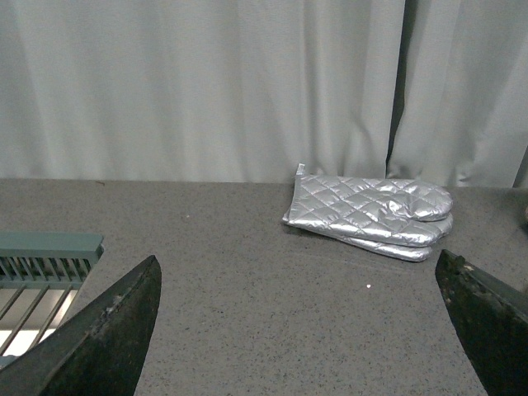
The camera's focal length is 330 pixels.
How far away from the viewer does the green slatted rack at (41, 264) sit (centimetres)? 47.3 centimetres
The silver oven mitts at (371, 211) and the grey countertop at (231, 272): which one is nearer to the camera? the grey countertop
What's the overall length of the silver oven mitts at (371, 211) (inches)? 9.7 inches
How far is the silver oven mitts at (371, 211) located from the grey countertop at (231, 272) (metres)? 0.237 metres
